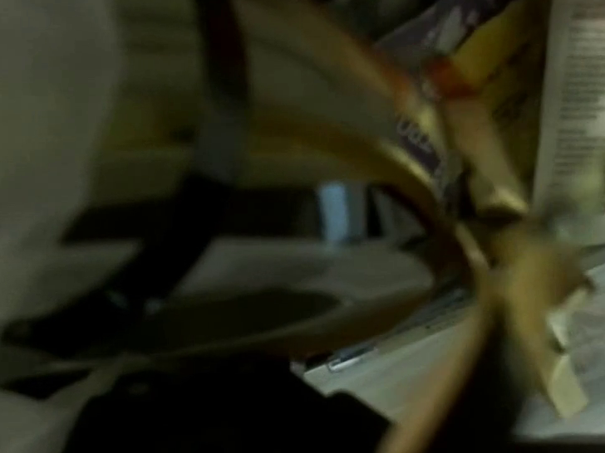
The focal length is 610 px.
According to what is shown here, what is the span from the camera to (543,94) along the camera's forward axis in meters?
0.12

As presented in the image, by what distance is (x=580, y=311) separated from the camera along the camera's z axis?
0.549ft

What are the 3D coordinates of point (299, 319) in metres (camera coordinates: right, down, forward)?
(0.000, 0.016, 0.106)

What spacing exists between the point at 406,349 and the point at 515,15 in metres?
0.09

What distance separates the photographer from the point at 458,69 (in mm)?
124

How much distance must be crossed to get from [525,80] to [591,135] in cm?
1.9

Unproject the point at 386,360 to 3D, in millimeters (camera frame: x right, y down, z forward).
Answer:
(23, 37, 165)

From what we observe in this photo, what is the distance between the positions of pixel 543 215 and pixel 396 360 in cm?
5.9

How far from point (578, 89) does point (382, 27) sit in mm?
43

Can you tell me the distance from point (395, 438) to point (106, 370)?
0.05 meters

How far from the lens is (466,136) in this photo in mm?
120

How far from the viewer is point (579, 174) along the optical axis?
0.427 ft

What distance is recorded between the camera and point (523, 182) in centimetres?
13.1

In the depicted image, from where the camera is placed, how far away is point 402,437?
3.42 inches

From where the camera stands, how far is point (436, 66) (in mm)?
123

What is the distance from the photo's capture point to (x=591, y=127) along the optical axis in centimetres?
12.7

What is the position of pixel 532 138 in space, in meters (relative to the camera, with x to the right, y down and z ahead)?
(0.051, -0.020, 0.130)
